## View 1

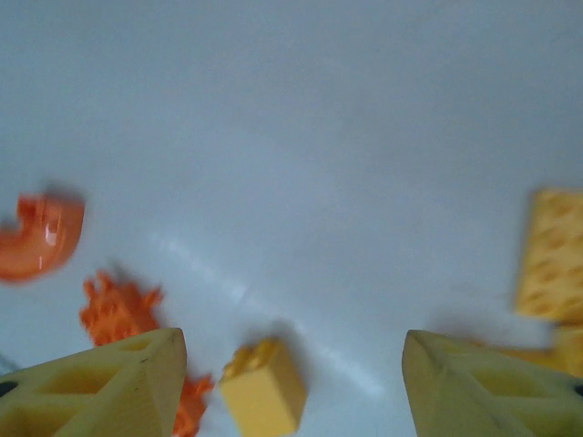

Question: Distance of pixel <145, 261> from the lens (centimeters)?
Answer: 22.4cm.

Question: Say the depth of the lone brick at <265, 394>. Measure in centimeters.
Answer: 18.4cm.

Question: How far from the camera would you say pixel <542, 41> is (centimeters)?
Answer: 16.9cm.

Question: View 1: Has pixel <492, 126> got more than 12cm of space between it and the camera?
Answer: Yep.

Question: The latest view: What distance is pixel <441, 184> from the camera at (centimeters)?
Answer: 18.5cm.

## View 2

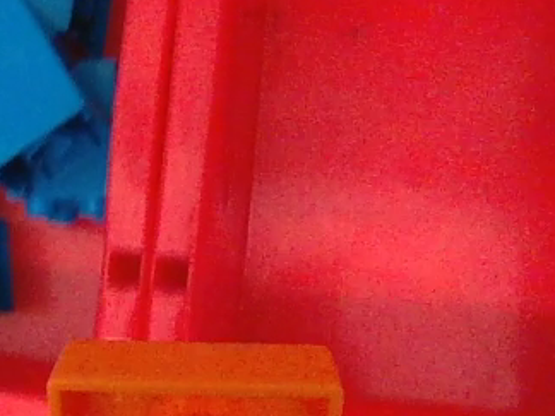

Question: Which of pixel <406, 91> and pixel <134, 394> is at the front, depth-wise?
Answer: Pixel <134, 394>.

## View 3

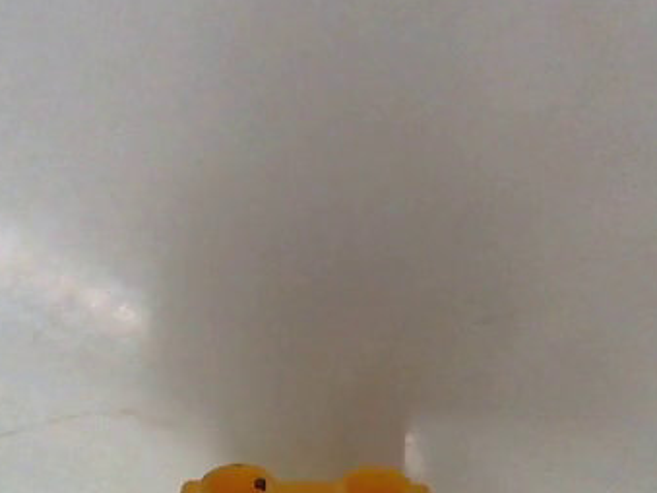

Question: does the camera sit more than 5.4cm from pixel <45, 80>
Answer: Yep.

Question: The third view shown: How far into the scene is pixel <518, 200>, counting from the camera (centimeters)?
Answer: 10.2cm.

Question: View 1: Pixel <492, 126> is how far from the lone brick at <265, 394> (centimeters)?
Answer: 17.8cm.

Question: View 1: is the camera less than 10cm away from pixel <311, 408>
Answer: Nope.

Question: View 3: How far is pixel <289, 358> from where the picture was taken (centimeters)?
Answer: 11.0cm.

